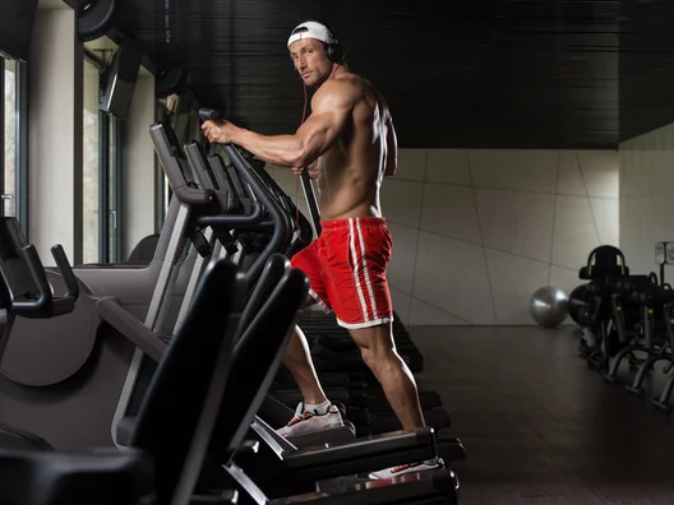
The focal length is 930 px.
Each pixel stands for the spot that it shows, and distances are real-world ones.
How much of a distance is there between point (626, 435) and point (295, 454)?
278 cm

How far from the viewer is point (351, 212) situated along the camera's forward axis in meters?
3.00

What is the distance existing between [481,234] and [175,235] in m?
9.92

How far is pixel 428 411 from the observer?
3923 millimetres

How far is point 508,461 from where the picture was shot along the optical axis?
4.07 meters

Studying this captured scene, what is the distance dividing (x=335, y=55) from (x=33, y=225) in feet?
8.96

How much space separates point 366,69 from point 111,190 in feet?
7.50

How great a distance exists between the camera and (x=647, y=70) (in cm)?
760

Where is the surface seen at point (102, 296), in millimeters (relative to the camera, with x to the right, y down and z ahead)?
(-694, 131, 2760)

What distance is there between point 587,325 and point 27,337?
629cm

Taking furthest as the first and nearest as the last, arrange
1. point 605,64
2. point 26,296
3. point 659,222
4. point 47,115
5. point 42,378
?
point 659,222 → point 605,64 → point 47,115 → point 42,378 → point 26,296

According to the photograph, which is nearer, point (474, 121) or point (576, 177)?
point (474, 121)

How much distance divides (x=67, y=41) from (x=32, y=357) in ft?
10.1

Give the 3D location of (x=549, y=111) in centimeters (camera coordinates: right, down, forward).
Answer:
(223, -148, 970)

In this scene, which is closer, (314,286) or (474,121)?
(314,286)

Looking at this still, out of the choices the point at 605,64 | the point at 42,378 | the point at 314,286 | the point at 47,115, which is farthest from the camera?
the point at 605,64

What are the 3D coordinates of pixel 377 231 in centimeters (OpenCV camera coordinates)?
(13, -7, 300)

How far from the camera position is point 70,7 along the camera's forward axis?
5132 mm

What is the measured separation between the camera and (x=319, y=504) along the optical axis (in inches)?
80.8

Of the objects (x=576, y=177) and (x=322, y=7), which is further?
(x=576, y=177)

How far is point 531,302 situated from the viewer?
1199 cm

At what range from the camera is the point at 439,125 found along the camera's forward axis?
10.7m

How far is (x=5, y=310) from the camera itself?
1505 millimetres
